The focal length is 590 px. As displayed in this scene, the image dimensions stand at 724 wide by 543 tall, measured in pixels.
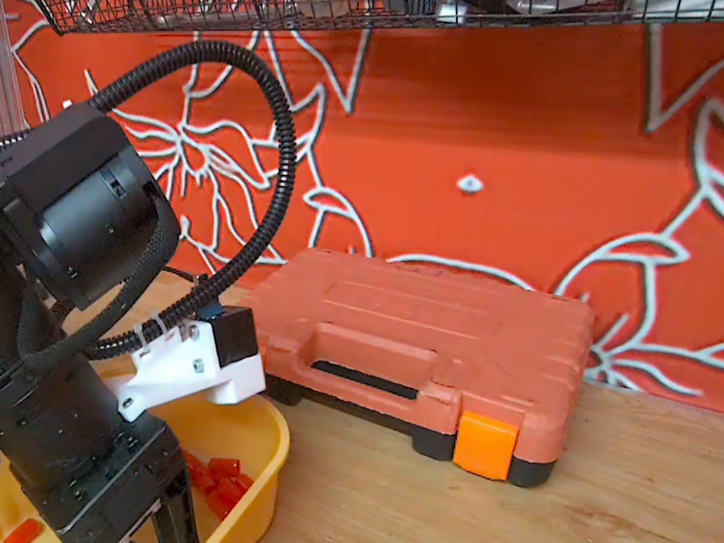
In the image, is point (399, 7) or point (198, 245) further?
point (198, 245)

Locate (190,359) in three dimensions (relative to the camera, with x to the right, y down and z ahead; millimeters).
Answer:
(-89, 42, 295)

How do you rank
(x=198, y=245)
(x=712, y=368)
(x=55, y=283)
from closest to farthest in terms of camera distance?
(x=55, y=283) < (x=712, y=368) < (x=198, y=245)

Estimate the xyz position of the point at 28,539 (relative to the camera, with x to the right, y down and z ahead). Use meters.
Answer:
(-0.215, 0.164, 0.334)

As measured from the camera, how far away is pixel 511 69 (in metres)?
0.557

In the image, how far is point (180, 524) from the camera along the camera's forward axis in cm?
29.5

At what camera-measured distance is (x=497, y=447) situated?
1.400ft

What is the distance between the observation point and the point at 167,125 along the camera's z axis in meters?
0.700

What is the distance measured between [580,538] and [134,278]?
326 millimetres

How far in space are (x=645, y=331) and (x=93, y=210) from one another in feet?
1.616

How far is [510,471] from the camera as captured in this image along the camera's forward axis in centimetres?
43.2

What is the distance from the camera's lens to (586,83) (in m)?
0.542

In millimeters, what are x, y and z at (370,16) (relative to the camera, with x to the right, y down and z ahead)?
(-1, -162, 441)

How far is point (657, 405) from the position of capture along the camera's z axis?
54.9 cm

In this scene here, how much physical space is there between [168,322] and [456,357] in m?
0.258

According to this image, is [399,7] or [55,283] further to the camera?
[399,7]

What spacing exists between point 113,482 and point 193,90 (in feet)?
1.707

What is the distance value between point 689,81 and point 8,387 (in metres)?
0.503

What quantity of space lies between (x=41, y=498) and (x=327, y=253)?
42.9 cm

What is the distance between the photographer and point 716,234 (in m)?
0.544

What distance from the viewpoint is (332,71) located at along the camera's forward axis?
23.98 inches

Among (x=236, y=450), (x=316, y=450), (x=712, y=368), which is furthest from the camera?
(x=712, y=368)
